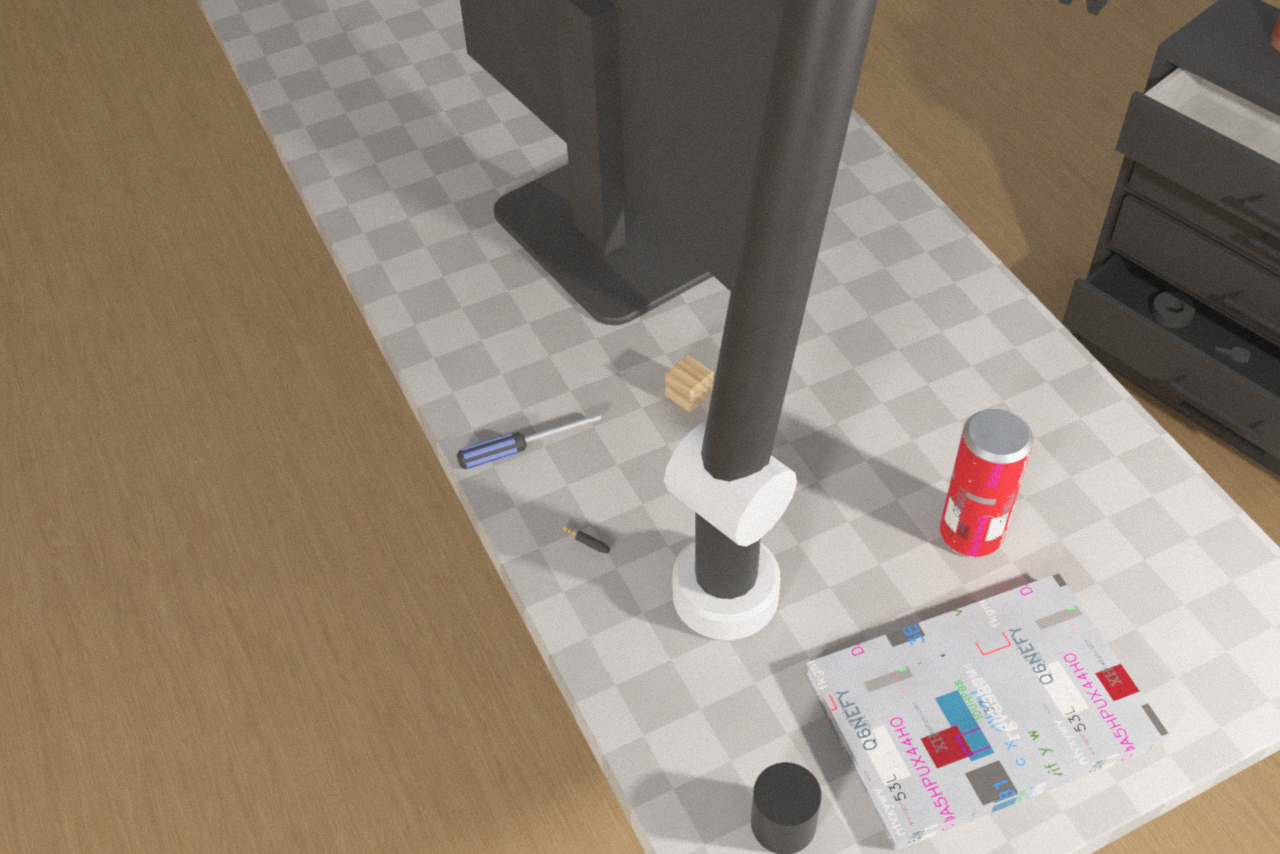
The distance from the camera to the plug at column 589, row 540 comes out to 3.8 feet.
The depth of point column 1055, row 718 is 3.4 feet.
Seen from the camera, the monitor at column 633, row 137 lies at a depth of 4.2 feet.
Measured from the camera, the screwdriver at column 509, row 445 is 4.0 feet away.
A string stretched from the screwdriver at column 509, row 445 to the monitor at column 633, row 137 would measure 1.0 feet.
A string stretched from the plug at column 589, row 540 to point column 624, row 283 would measure 1.0 feet.
Given point column 0, row 57 and the can at column 985, row 481, the farther one from the lens is point column 0, row 57.
